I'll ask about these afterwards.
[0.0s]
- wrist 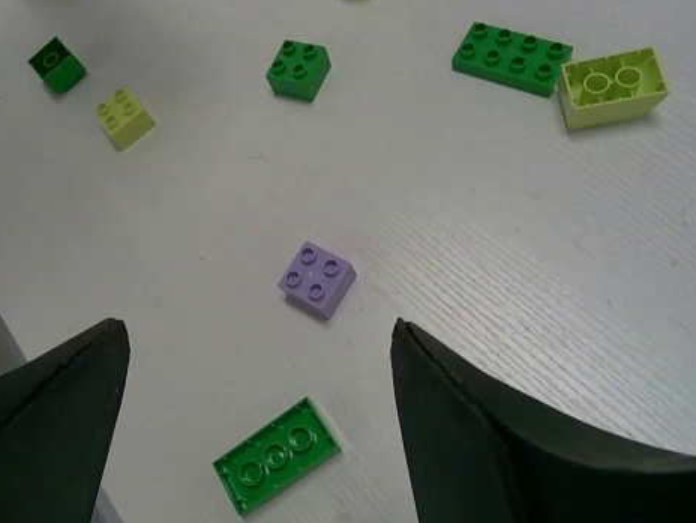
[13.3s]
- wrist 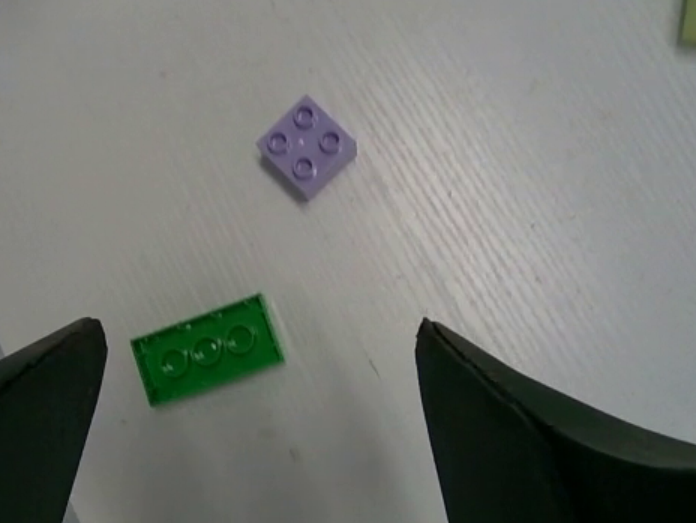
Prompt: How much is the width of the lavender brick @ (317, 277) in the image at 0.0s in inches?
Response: about 1.4 in

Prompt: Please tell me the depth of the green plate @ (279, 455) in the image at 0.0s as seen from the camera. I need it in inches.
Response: about 12.4 in

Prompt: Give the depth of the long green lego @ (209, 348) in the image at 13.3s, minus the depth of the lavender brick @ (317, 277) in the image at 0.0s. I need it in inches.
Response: -2.6 in

